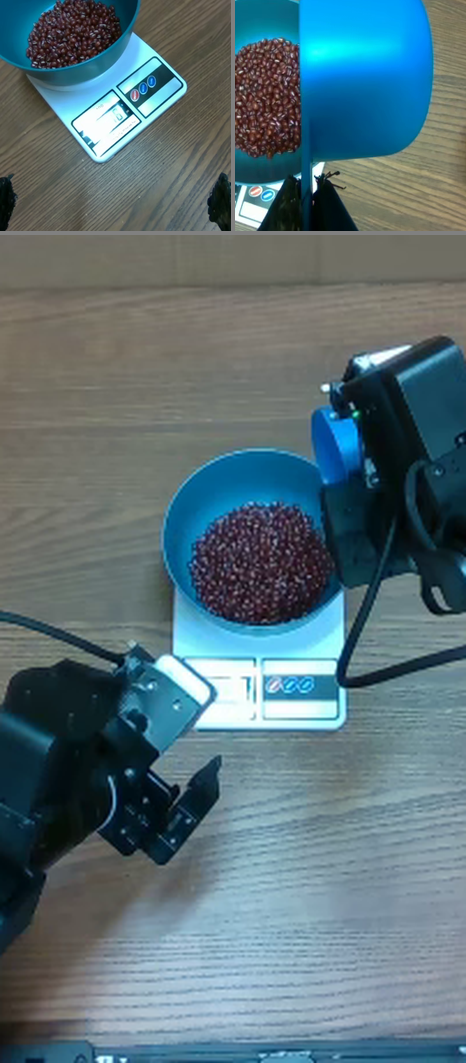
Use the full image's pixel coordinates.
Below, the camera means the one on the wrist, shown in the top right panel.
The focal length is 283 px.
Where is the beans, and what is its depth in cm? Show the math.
Position in the image: (257, 96)
Edge pixels: (253, 43), (256, 156)
Size in pixels = √((256 - 253)² + (156 - 43)²) = 113 px
Real size ≈ 11.9 cm
Depth = focal length × real size / size in pixels = 283 × 11.9 / 113 = 29.8 cm
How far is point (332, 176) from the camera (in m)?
0.324
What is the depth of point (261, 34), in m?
0.302
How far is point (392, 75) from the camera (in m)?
0.087
